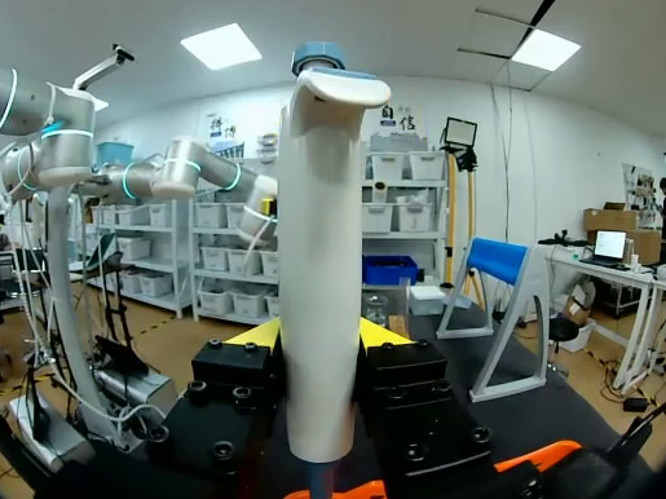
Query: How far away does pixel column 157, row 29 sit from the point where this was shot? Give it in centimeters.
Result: 134.6 cm
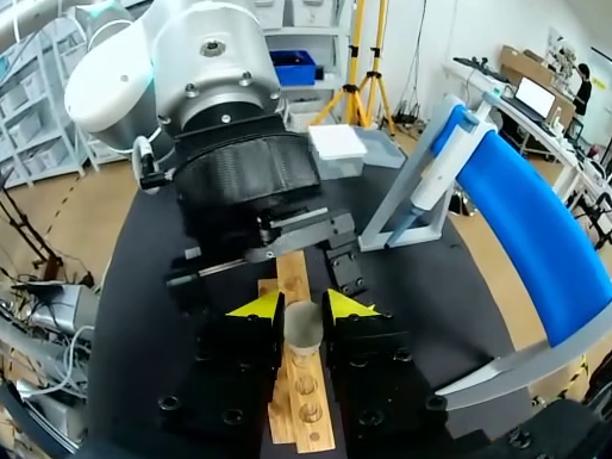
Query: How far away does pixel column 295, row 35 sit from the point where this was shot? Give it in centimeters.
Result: 166.6 cm
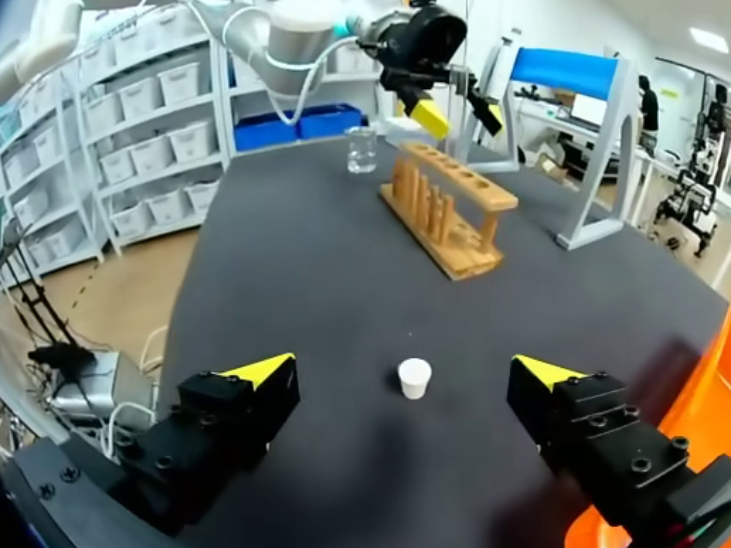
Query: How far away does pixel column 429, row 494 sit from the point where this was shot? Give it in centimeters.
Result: 14.3 cm
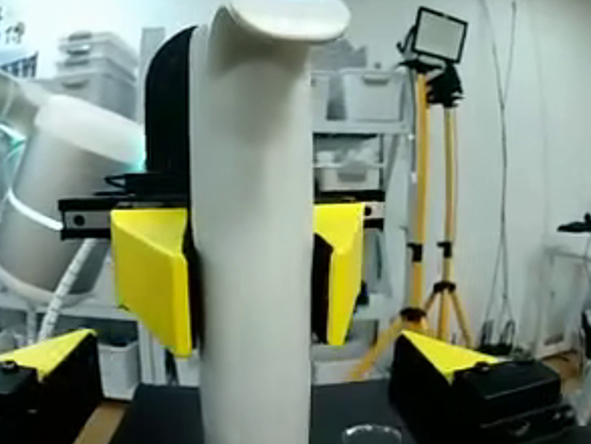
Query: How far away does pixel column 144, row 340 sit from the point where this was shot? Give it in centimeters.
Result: 178.3 cm
